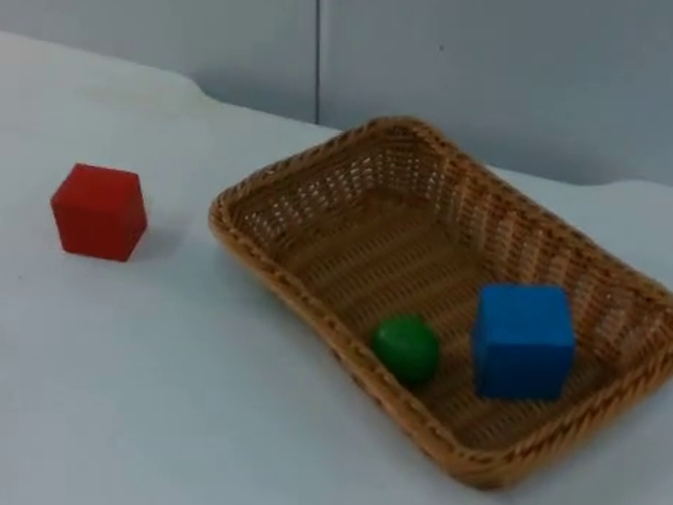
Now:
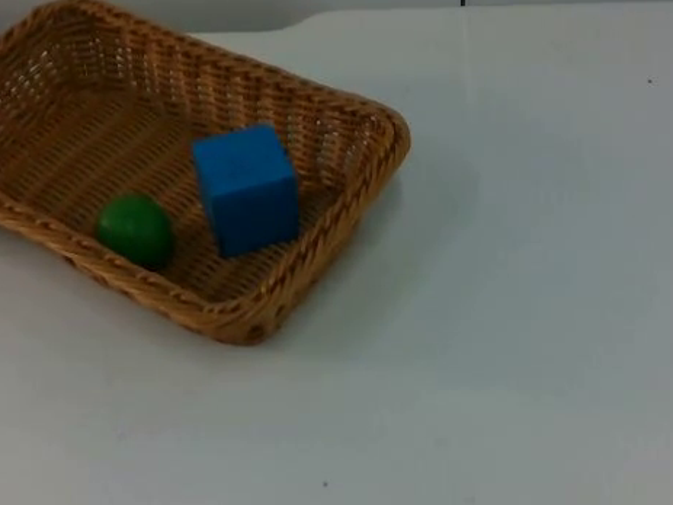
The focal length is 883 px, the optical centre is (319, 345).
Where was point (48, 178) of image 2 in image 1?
[338, 272]
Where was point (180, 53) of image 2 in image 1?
[492, 194]
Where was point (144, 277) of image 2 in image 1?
[407, 401]
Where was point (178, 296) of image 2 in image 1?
[433, 429]
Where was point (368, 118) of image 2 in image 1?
[663, 309]
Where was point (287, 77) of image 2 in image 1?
[590, 246]
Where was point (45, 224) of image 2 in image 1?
[331, 323]
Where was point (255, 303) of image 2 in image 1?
[506, 461]
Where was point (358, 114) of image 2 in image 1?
[653, 302]
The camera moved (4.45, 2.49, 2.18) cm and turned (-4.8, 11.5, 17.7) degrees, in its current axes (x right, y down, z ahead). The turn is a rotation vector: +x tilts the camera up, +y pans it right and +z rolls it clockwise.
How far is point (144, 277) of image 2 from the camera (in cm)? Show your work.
Same point in image 1: (407, 401)
Lens distortion: small
Without the rotation = (407, 401) rotated by (4.8, -11.5, -17.7) degrees = (233, 326)
Parallax in x = 233 - 144 = 89 px
Pixels from centre = 233 - 319 = -86 px
Depth = (focal length * move right - pixels from centre * move ahead) / parallax = (883 * 4.45 - (-86) * 2.18) / 89 = (3929.35 - (-187.48)) / 89 = 4116.83 / 89 = 46.3 cm
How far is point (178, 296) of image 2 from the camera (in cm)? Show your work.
Same point in image 1: (433, 429)
Lens distortion: small
Without the rotation = (433, 429) rotated by (4.8, -11.5, -17.7) degrees = (266, 344)
Parallax in x = 266 - 178 = 88 px
Pixels from centre = 266 - 319 = -53 px
Depth = (focal length * move right - pixels from centre * move ahead) / parallax = (883 * 4.45 - (-53) * 2.18) / 88 = (3929.35 - (-115.54)) / 88 = 4044.89 / 88 = 46.0 cm
